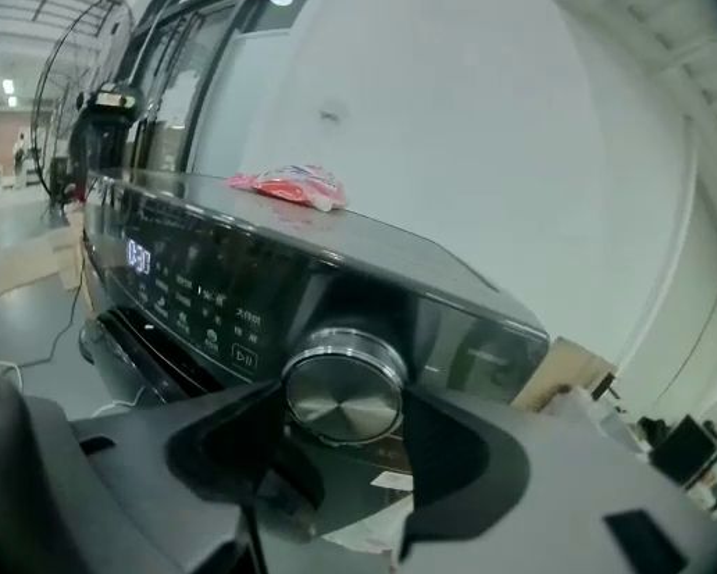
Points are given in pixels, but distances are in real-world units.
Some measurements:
distance from the point at 409,353 to the point at 170,289:
0.15 m
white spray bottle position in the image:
Not in frame
estimated 3D distance, the point at 381,111 to the pink detergent pouch seen at 291,186:
0.67 m
